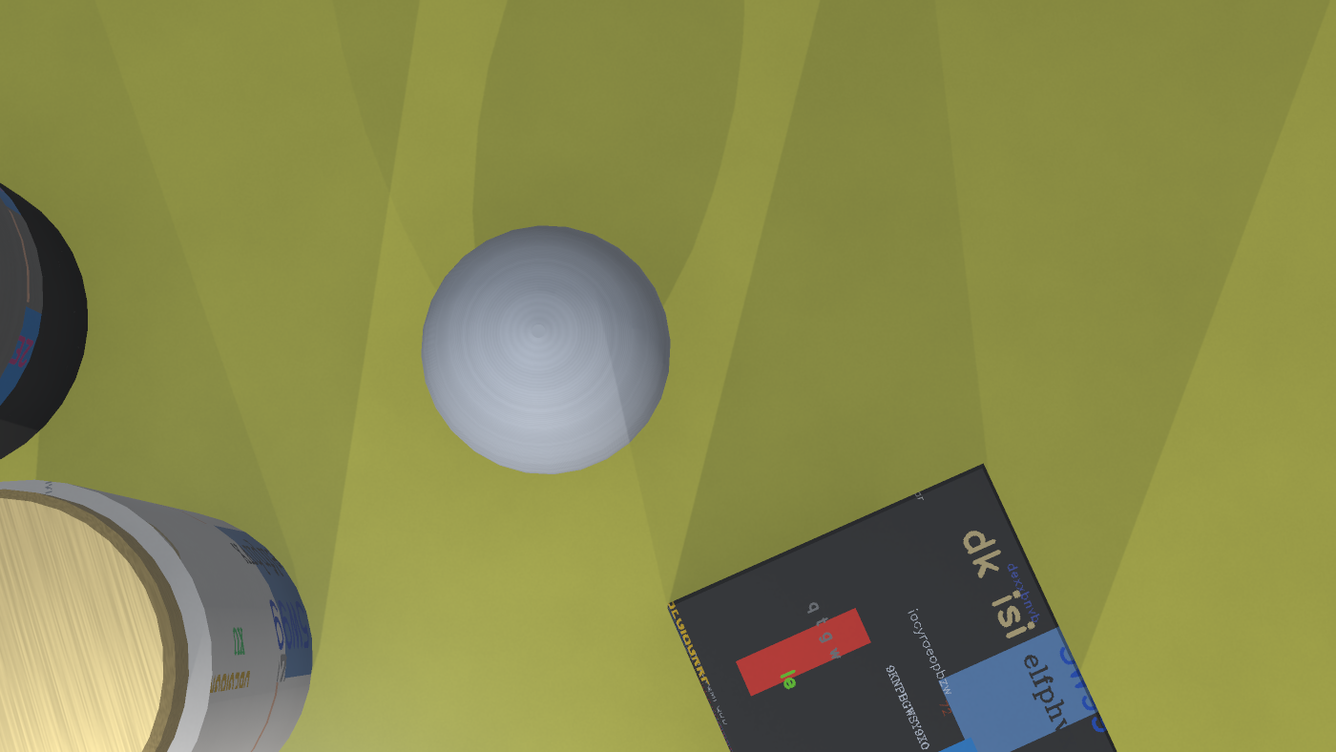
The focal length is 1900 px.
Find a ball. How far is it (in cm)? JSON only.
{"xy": [546, 349], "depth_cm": 47.8}
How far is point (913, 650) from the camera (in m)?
0.373
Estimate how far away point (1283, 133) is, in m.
0.553
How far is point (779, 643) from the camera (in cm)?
37.3
